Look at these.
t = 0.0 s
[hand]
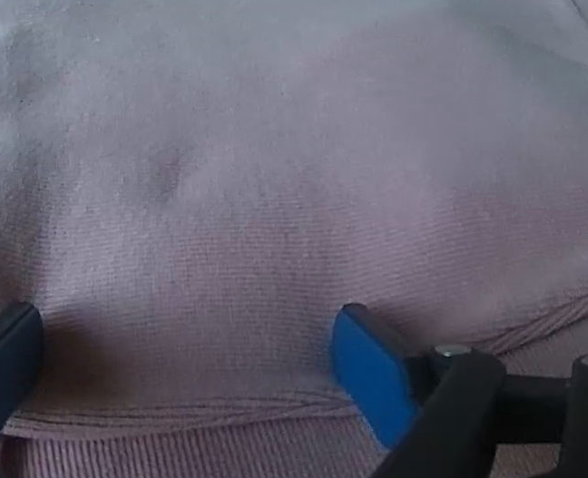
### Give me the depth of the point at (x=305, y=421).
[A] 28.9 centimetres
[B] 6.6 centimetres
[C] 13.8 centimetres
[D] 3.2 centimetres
C

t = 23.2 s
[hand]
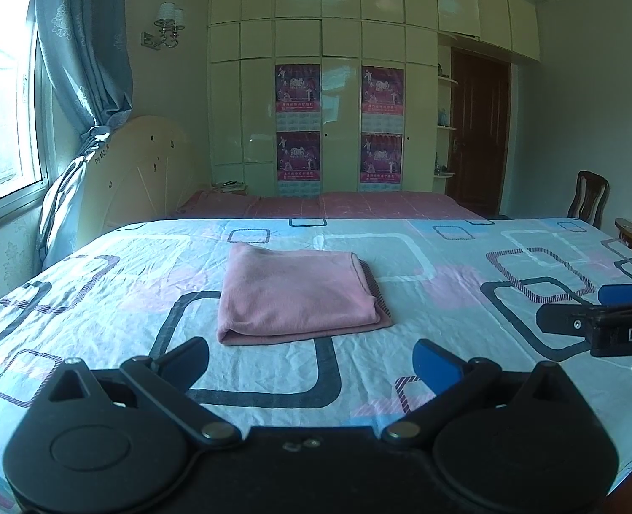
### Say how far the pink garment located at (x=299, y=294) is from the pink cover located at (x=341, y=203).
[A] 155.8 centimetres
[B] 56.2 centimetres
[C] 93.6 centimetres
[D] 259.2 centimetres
A

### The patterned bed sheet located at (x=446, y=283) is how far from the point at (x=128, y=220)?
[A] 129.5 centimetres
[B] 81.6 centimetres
A

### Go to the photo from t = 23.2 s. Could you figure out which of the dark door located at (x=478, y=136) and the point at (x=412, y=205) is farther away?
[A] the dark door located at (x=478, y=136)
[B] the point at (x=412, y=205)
A

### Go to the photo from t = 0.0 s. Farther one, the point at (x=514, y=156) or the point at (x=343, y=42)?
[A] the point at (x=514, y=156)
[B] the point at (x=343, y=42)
B

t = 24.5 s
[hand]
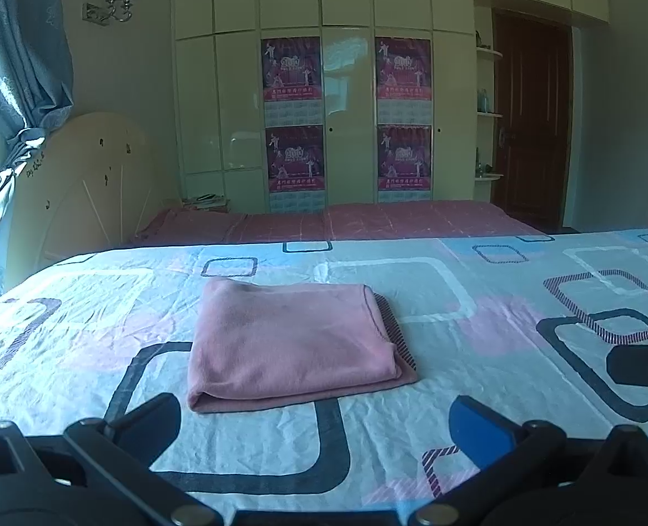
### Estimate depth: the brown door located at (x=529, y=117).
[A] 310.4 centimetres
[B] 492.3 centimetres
A

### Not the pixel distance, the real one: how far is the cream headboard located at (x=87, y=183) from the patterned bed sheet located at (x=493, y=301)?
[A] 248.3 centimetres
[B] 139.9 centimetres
B

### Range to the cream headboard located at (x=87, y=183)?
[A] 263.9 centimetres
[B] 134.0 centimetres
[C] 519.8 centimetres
B

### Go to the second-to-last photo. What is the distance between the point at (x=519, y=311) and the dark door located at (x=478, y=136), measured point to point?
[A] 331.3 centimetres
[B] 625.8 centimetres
A

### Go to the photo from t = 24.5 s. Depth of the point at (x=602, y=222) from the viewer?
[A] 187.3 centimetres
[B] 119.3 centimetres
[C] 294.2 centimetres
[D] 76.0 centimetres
C

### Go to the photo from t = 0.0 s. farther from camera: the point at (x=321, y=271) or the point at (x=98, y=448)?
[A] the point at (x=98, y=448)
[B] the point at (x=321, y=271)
B

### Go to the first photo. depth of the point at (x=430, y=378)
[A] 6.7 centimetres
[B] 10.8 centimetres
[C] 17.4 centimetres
B

